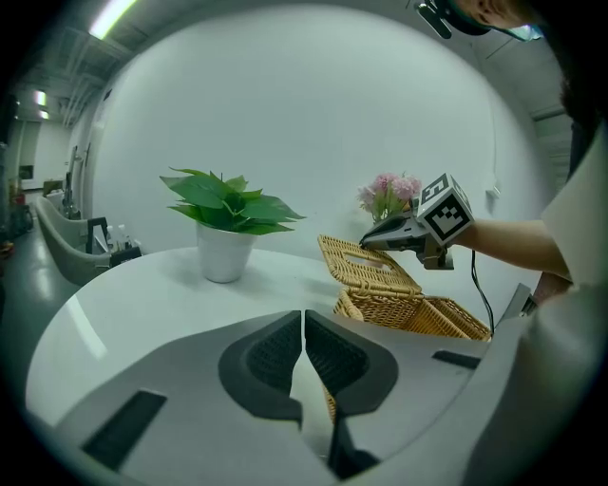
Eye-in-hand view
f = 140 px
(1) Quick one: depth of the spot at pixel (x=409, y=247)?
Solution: 23.3 centimetres
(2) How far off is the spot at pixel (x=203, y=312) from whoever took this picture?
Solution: 15.5 centimetres
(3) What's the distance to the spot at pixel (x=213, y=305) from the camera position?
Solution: 17.4 centimetres
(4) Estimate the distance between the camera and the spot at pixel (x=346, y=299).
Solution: 13.7 centimetres
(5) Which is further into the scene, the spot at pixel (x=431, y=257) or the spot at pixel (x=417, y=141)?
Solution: the spot at pixel (x=417, y=141)
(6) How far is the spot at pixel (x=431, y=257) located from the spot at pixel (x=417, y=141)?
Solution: 46.0 centimetres
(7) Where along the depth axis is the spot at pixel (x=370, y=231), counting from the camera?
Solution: 29.5 centimetres
